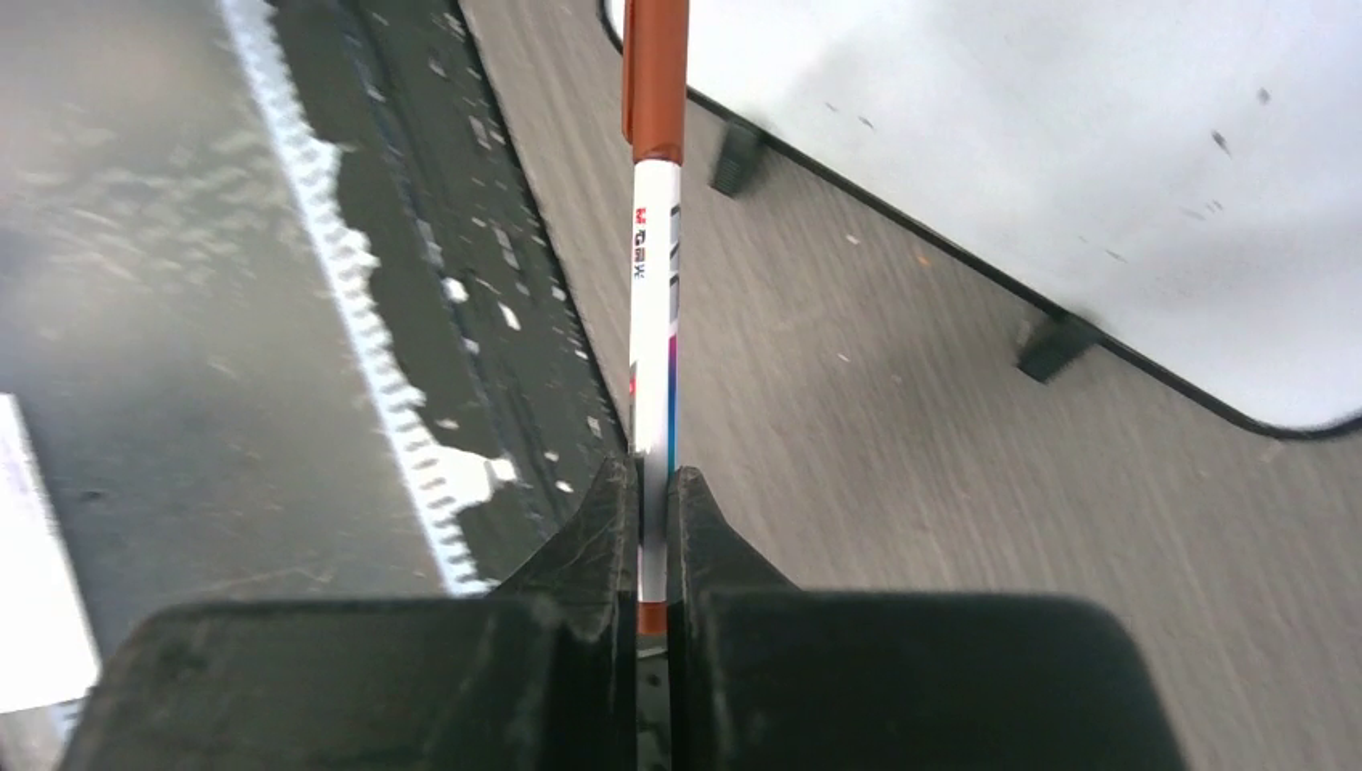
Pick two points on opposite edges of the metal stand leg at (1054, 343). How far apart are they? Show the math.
True size ~ 2.7 cm
Endpoints: (1022, 370), (1084, 321)
Size in the image = sqrt((1084 - 1022)**2 + (370 - 321)**2) = 79 px
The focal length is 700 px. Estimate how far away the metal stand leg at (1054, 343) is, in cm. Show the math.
Depth = focal length * true size / size in the image = 700 * 2.7 / 79 = 23.9 cm
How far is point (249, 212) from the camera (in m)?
0.39
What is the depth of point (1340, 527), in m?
0.25
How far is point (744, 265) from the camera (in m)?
0.31
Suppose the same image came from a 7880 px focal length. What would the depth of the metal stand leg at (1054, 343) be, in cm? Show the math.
Depth = focal length * true size / size in the image = 7880 * 2.7 / 79 = 269.3 cm
